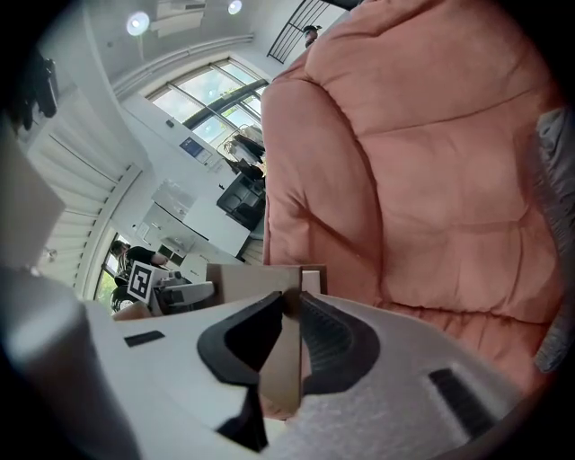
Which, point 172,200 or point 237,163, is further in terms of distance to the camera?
point 237,163

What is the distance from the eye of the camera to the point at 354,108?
0.153m

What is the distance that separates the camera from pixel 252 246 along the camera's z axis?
2149 millimetres

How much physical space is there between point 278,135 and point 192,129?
3.651 m

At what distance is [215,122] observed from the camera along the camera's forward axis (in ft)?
8.664

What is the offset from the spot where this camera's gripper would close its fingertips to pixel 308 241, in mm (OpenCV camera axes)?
(41, -27, 110)

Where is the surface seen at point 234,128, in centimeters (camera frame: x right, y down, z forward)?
(-134.3, -241.4, 287.2)

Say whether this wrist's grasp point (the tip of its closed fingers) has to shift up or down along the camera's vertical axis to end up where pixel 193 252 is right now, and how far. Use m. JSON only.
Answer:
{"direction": "down", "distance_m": 0.375}

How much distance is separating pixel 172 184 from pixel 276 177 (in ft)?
7.984

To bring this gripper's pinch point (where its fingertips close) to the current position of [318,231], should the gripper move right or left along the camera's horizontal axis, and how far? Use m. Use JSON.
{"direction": "right", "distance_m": 0.058}

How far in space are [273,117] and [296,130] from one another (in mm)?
68

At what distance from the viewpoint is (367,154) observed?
0.579 feet

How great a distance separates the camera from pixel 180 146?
206.5 cm

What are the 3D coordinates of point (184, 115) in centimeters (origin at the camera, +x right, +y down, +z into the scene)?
(-246.2, -262.3, 224.4)

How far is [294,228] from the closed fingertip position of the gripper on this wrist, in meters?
0.130

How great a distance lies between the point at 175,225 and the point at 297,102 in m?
2.301

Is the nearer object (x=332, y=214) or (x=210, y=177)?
(x=332, y=214)

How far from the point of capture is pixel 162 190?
1.644 m

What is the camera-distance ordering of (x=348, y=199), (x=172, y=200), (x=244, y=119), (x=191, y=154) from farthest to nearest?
1. (x=244, y=119)
2. (x=191, y=154)
3. (x=172, y=200)
4. (x=348, y=199)

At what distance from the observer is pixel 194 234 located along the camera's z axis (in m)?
1.844

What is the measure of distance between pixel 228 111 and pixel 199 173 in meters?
2.088

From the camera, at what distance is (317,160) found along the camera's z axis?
196 mm

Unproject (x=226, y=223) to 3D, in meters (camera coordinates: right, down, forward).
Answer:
(-0.965, -0.026, 2.055)

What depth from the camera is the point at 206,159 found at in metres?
2.330

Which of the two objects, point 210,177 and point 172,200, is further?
point 210,177

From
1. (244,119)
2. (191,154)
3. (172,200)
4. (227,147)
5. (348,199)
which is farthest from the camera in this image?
(244,119)

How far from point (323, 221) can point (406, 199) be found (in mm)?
130
